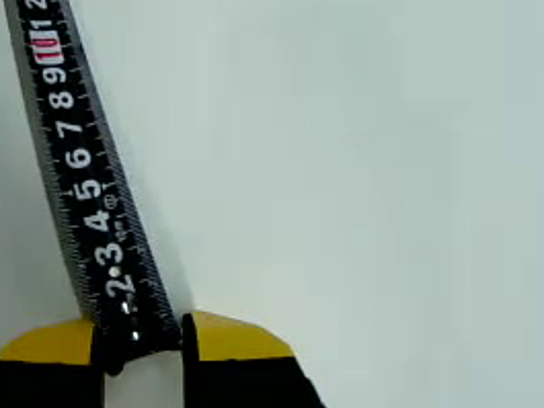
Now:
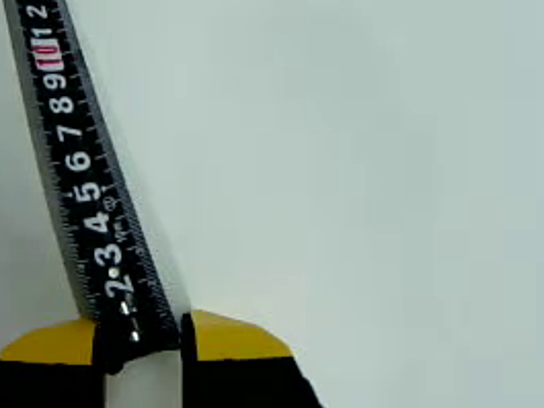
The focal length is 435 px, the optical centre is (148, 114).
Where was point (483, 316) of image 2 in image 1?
[468, 238]
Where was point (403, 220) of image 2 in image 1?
[375, 129]
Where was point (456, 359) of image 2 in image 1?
[442, 281]
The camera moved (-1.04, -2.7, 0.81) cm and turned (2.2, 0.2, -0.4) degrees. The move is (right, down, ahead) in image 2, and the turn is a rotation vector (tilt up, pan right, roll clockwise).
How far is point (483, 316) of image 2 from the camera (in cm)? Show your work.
In image 1: (468, 238)
Lens distortion: too large to triangulate
Depth by eye ≈ 12.2 cm
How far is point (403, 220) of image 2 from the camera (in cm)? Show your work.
In image 1: (375, 129)
Lens distortion: too large to triangulate
Depth by eye ≈ 13.6 cm
